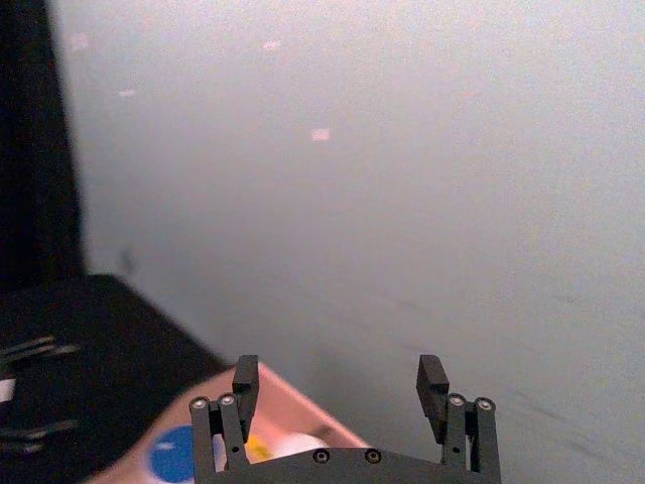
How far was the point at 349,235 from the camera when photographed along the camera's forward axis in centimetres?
40.7

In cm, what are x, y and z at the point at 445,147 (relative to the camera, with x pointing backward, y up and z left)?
(-32.2, 7.7, -10.3)

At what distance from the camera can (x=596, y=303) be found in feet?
0.900

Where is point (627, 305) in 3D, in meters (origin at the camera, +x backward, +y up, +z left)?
(-0.263, -0.042, -0.206)

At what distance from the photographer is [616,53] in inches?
9.49

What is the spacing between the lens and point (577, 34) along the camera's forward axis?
0.251 m

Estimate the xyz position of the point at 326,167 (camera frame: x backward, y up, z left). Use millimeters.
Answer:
(-409, 77, -6)

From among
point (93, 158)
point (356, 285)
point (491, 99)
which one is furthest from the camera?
point (93, 158)

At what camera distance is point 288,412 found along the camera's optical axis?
37.5 cm

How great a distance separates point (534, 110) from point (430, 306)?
0.180 meters

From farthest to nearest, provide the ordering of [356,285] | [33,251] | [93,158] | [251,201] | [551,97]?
[33,251], [93,158], [251,201], [356,285], [551,97]

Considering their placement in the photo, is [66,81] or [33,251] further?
[33,251]

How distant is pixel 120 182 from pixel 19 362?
449mm

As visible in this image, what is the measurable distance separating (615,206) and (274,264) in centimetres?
34.9

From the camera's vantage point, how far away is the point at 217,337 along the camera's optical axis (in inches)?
24.51

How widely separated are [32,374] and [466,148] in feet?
2.011

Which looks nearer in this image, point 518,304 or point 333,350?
point 518,304

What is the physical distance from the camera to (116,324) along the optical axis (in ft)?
2.214

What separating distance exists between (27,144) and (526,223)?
3.030 feet

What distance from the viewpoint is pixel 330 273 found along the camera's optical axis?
436 mm

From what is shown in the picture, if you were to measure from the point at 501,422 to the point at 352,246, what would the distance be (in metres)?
0.207

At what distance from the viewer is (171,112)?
0.580 metres

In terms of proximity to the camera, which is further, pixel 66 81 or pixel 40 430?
pixel 66 81
